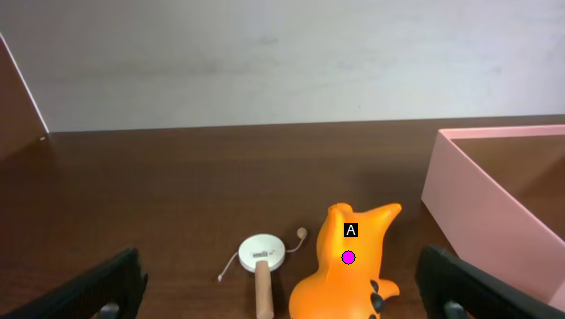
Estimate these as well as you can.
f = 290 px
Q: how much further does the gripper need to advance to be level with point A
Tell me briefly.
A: 10.4 cm or so.
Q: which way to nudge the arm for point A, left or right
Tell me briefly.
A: Right for point A.
